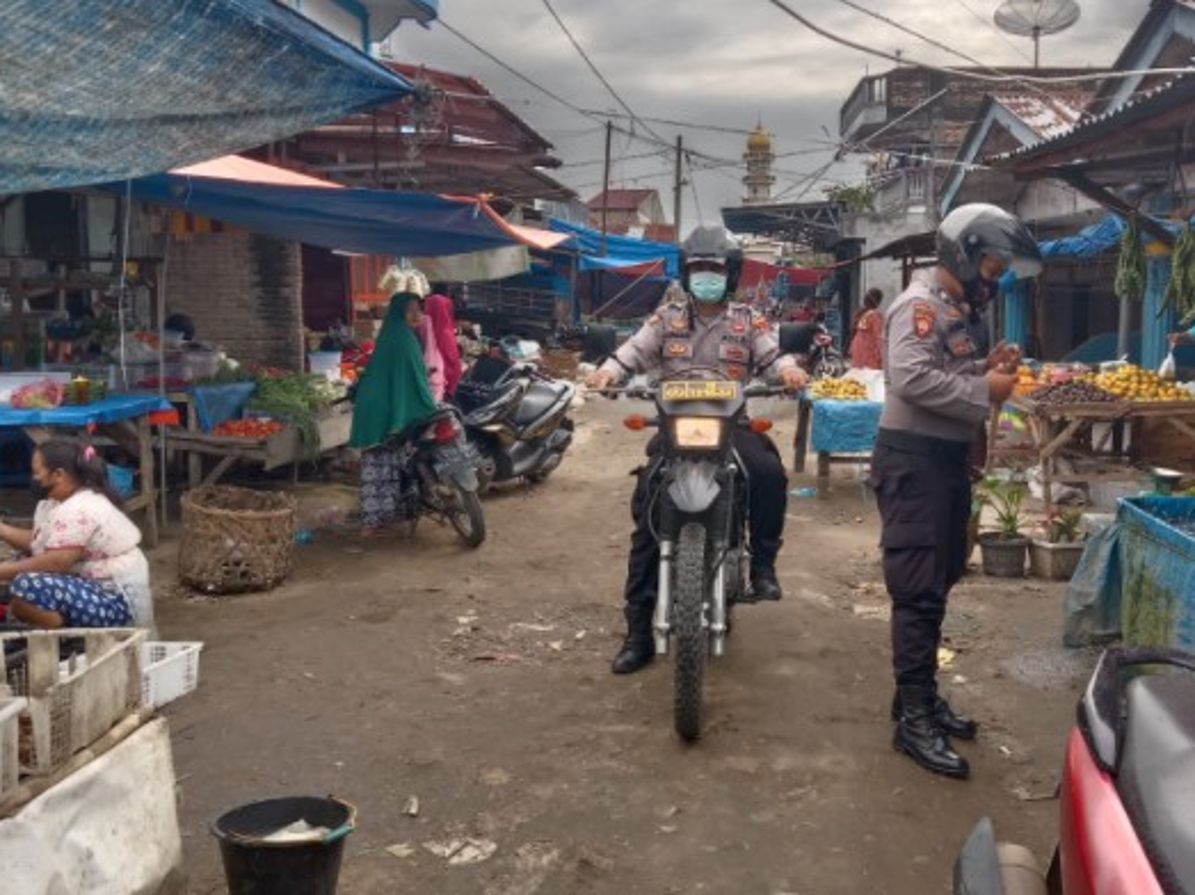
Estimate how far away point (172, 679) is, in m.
4.504
